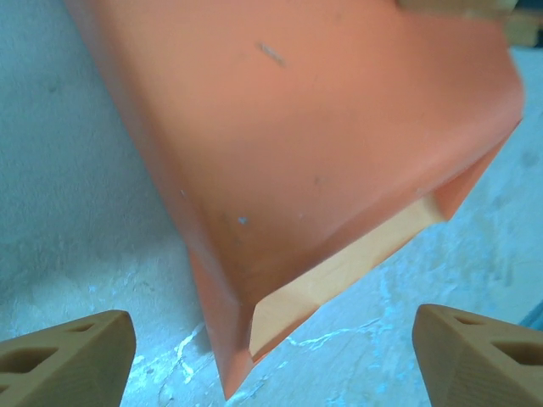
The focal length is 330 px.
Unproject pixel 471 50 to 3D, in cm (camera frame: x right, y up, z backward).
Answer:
(7.8, 5.8, -12.5)

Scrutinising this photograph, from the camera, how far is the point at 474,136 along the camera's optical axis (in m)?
0.12

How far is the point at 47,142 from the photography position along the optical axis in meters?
0.13

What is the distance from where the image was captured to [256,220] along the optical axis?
8.5 centimetres

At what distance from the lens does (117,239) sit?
0.14m

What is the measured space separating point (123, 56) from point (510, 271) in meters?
0.31

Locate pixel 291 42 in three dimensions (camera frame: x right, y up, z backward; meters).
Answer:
(0.007, 0.044, -0.092)

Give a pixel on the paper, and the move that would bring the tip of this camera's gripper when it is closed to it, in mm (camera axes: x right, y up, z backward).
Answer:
(314, 127), offset (12, 55, 0)

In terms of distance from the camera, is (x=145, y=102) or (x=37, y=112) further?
(x=37, y=112)

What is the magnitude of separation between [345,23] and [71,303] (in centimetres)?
14.4

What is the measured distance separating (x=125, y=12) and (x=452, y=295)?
25.3cm

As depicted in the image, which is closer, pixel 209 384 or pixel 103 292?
pixel 103 292

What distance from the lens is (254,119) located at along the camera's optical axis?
0.285ft

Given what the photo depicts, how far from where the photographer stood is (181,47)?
0.264 feet

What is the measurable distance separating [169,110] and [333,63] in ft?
0.17

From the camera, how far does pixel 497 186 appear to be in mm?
255

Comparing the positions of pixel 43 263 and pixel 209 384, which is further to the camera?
pixel 209 384

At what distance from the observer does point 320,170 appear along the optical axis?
0.09 meters
